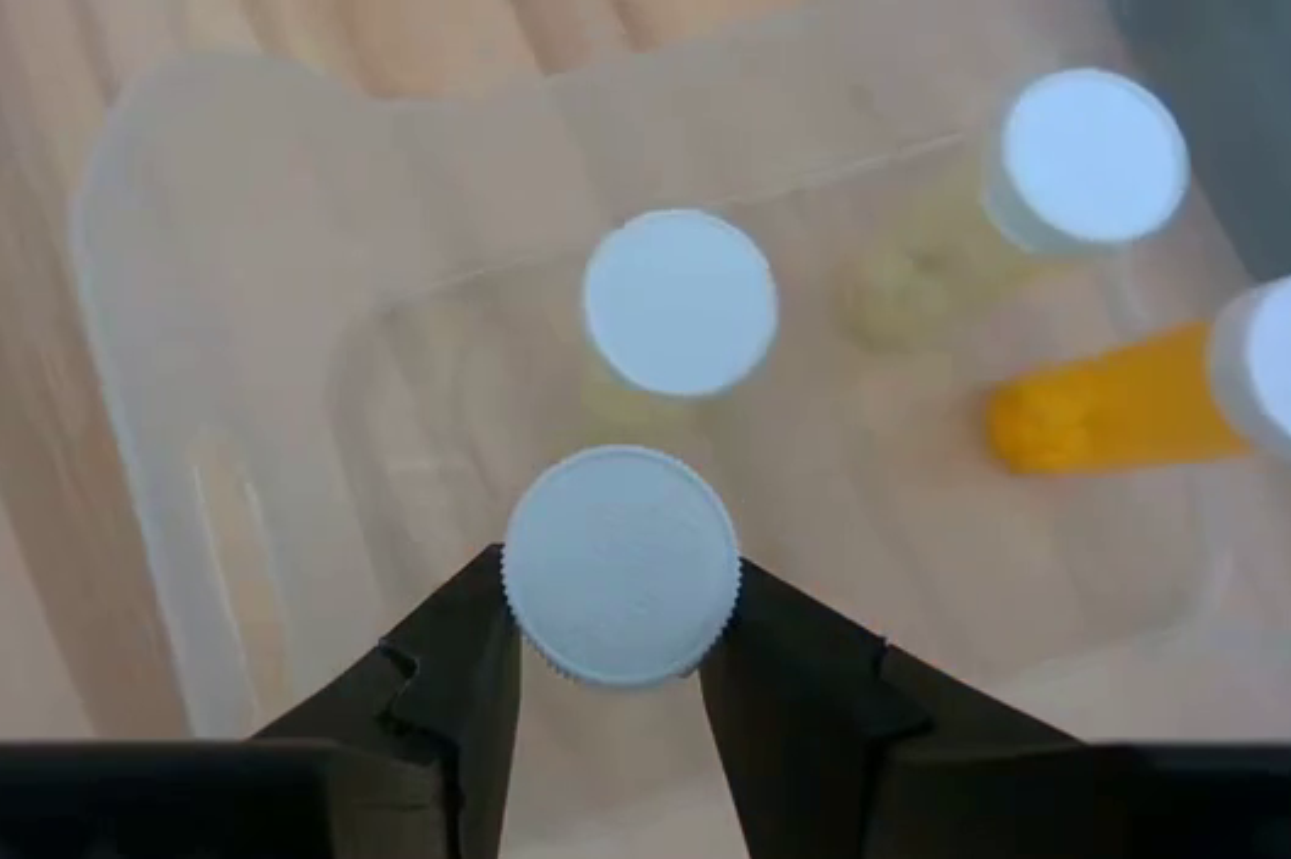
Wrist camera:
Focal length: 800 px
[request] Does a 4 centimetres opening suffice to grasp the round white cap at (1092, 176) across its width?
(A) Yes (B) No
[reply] A
